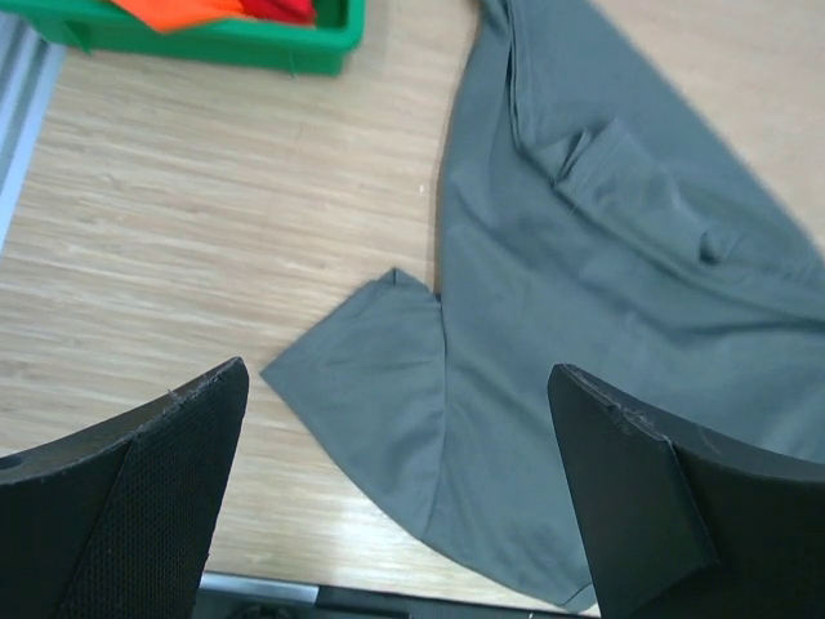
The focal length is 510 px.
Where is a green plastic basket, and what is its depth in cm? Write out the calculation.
Pixel: (87, 25)
Endpoints: (43, 37), (361, 37)
Size in pixels = 361 - 43 = 318 px
Actual size ≈ 22.8 cm
Depth = focal length × actual size / size in pixels = 510 × 22.8 / 318 = 36.6 cm
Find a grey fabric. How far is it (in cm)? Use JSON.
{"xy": [614, 245], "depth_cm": 41.8}
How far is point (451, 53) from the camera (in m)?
0.423
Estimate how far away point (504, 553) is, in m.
0.368
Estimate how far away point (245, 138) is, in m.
0.385
